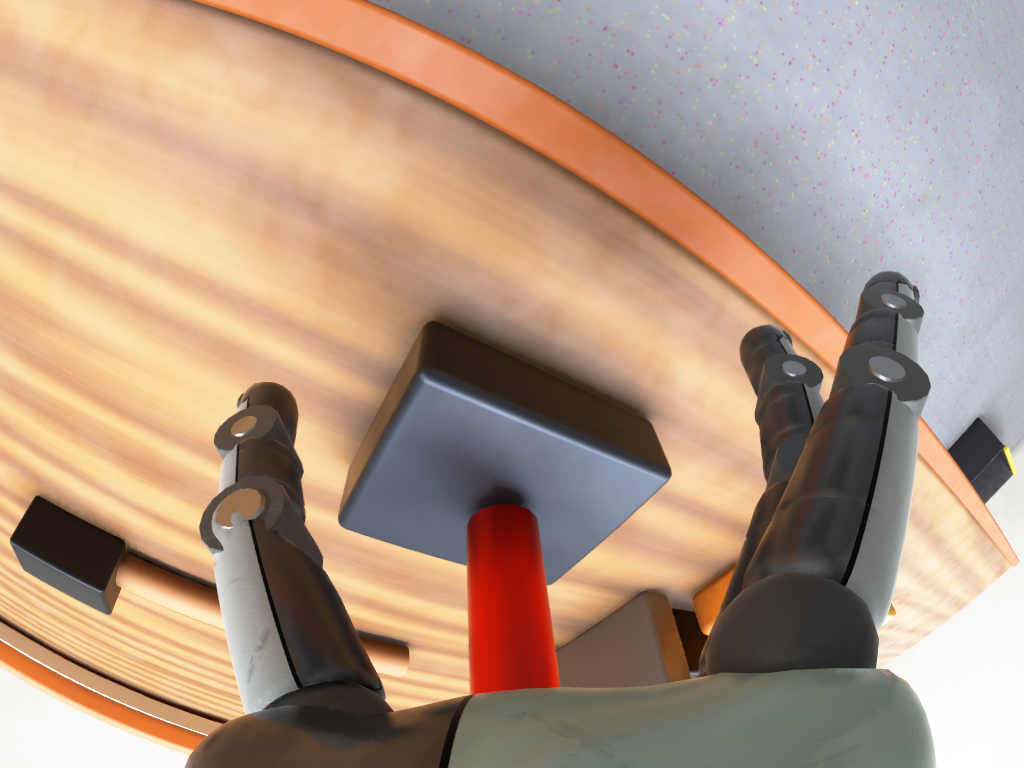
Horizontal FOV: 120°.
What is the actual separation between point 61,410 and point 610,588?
0.39m

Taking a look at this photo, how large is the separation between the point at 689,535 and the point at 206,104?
13.60 inches

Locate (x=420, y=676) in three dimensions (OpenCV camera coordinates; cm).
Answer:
(-9.0, 28.8, 41.7)

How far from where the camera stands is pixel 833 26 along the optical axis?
0.73m

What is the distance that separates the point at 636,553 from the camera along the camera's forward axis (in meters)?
0.30

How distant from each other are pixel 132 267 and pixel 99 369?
71 millimetres

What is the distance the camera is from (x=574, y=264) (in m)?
0.18

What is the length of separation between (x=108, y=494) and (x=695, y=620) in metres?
0.46

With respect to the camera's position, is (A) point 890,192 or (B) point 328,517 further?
(A) point 890,192

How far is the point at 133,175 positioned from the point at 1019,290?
244.2 cm

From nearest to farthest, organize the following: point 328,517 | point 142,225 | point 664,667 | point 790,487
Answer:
point 790,487
point 142,225
point 328,517
point 664,667

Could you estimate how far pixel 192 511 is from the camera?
0.837ft

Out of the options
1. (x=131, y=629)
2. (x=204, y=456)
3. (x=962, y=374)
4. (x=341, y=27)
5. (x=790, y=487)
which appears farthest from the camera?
(x=962, y=374)

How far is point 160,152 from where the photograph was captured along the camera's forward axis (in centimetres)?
13.8

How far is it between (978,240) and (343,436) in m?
1.91

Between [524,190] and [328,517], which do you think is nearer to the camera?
[524,190]

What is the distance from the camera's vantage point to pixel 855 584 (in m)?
0.04

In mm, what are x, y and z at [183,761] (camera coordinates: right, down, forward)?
(-1722, 1979, 1596)

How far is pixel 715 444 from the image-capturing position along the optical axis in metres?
0.25

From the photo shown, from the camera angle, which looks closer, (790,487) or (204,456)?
(790,487)

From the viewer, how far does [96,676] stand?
485 millimetres

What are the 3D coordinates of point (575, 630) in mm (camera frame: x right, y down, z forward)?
(53, 205, 368)

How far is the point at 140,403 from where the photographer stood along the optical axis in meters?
0.20
